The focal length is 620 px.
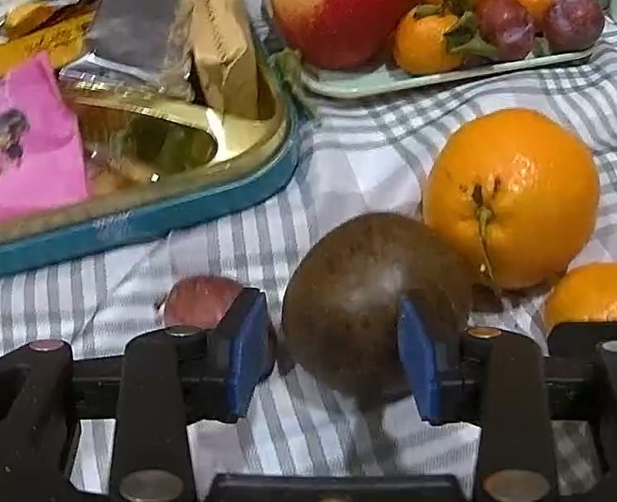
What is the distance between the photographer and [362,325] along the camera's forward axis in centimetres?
18.9

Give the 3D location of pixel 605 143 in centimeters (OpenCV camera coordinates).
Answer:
(15.3, -5.2, 29.0)

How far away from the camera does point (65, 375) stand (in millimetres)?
92

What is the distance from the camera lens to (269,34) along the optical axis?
1.148 ft

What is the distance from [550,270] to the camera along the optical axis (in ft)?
0.72

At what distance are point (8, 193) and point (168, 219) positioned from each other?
0.240 feet

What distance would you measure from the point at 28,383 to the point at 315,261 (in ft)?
0.40

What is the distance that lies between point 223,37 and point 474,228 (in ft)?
0.47

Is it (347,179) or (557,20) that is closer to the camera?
(347,179)

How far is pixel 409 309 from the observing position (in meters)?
0.14

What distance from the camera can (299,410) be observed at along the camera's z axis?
0.22 meters

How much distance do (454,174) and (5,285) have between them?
7.60 inches

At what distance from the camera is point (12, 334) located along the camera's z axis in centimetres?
23.9

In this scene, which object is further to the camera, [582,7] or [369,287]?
[582,7]

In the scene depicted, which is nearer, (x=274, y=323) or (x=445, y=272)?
(x=445, y=272)

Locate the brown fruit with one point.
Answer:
(374, 302)

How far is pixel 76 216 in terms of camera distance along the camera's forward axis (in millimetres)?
249

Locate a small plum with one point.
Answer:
(203, 298)

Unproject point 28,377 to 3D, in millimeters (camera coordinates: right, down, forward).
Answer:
(-43, 21, 87)
